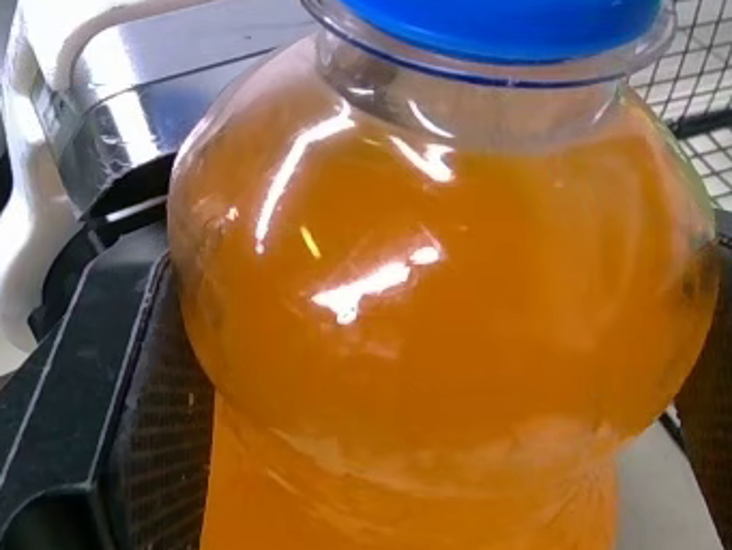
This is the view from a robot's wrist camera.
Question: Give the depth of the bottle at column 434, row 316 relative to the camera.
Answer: 71 mm

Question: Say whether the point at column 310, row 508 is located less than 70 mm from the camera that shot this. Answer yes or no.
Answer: no

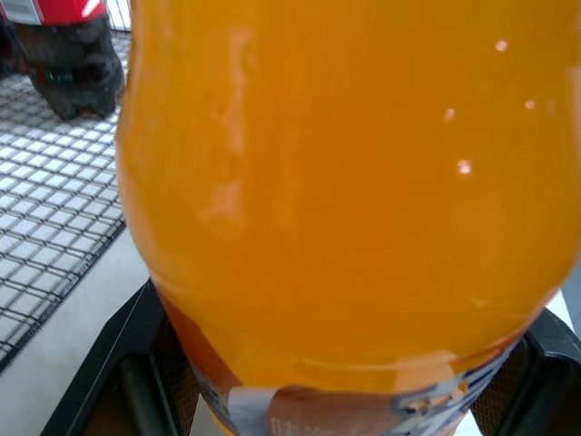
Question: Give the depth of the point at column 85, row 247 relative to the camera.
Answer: 182 mm

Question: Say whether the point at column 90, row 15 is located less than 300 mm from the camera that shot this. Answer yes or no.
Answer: yes

